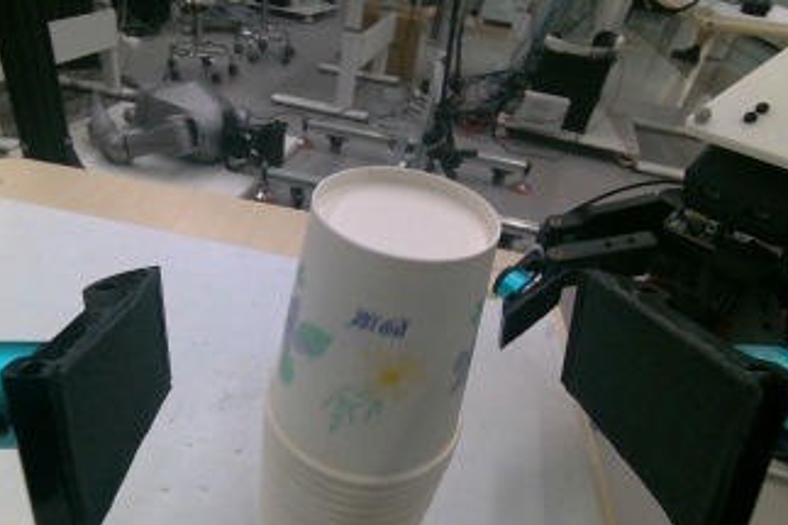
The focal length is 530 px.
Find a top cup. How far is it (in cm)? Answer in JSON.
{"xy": [389, 318], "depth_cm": 13.6}
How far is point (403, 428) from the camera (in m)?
0.16
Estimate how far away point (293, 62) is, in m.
3.28
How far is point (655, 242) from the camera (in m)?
0.23
